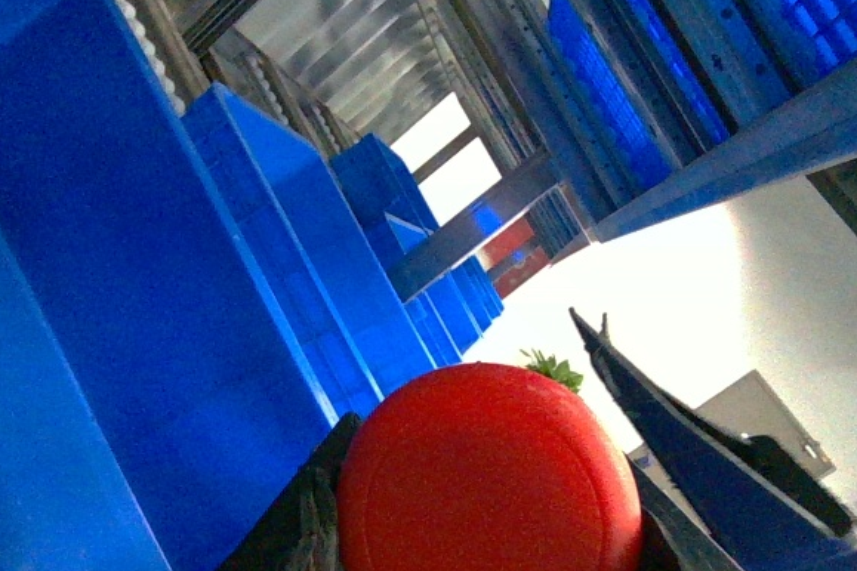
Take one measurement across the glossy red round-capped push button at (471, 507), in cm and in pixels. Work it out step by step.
Real size ≈ 3.8 cm
Edge pixels: (338, 507), (640, 507)
Apparent size = 640 - 338 = 302 px
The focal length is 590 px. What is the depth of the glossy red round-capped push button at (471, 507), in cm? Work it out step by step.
Distance from the camera = focal length · real size / apparent size = 590 · 3.8 / 302 = 7.4 cm
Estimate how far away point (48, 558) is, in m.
0.339
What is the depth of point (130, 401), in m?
0.420
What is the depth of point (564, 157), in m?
0.855
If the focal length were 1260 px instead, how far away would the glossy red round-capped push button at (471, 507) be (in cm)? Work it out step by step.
Distance from the camera = focal length · real size / apparent size = 1260 · 3.8 / 302 = 15.9 cm
